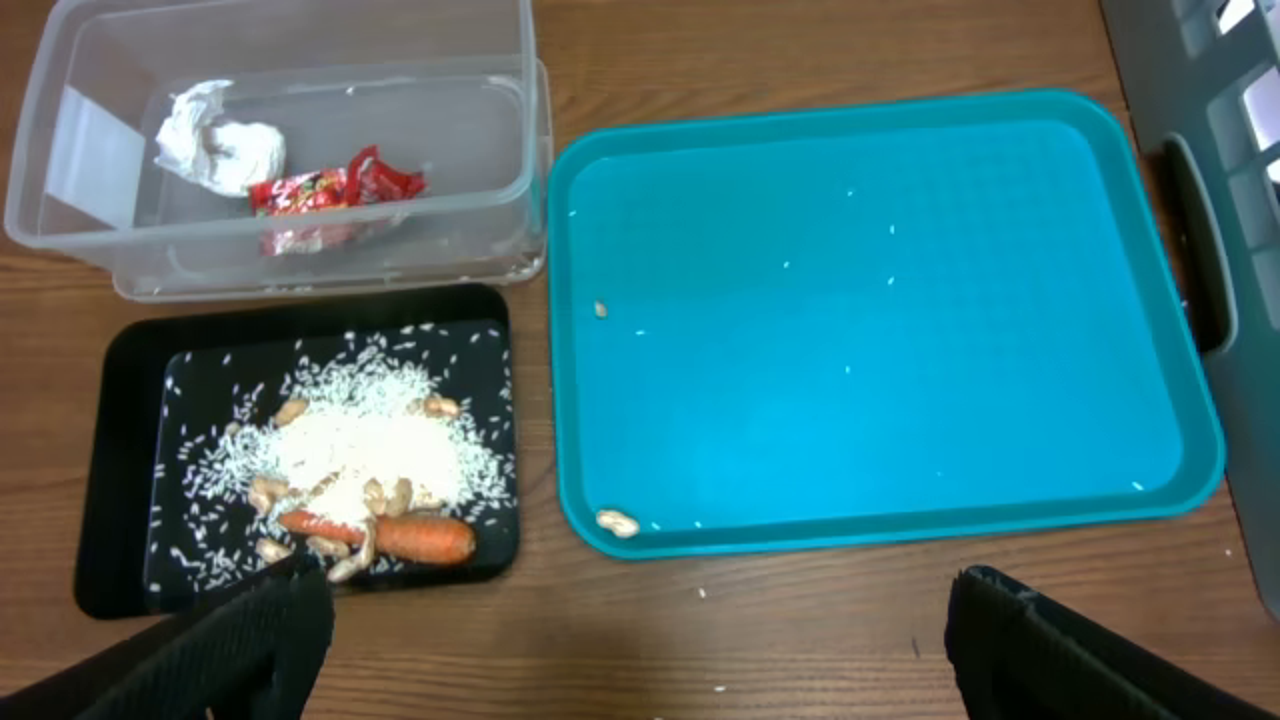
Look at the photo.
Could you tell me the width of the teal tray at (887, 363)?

It measures about 0.413 m.

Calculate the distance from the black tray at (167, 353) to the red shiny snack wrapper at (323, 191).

It comes to 0.158 m.

